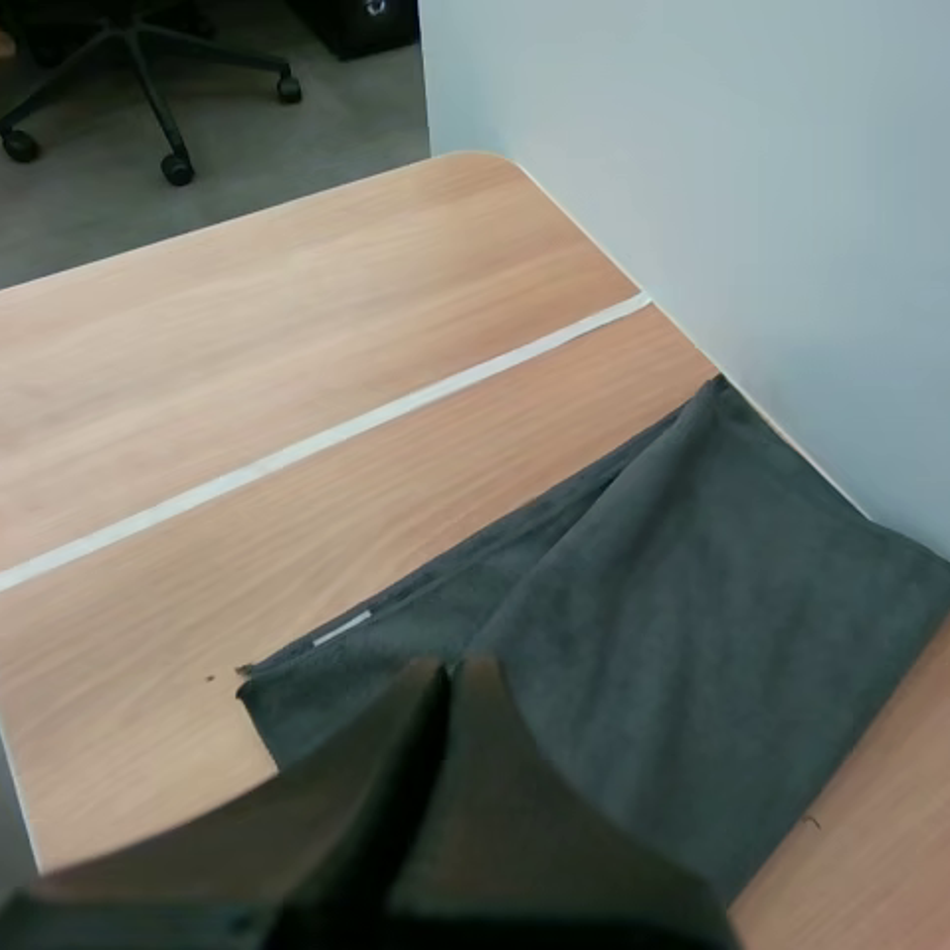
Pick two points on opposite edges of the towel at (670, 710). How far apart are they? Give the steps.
Physical size ~ 21.9 cm
Edges: (464, 542), (800, 816)
Size in pixels = sqrt((800 - 464)**2 + (816 - 542)**2) = 434 px
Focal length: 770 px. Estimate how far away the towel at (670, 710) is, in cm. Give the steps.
Distance from the camera = focal length * physical size / size in pixels = 770 * 21.9 / 434 = 38.9 cm
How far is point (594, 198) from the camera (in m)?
0.559
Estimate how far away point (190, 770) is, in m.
0.352
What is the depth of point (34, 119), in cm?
171.7
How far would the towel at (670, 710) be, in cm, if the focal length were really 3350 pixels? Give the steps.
Distance from the camera = focal length * physical size / size in pixels = 3350 * 21.9 / 434 = 169.0 cm
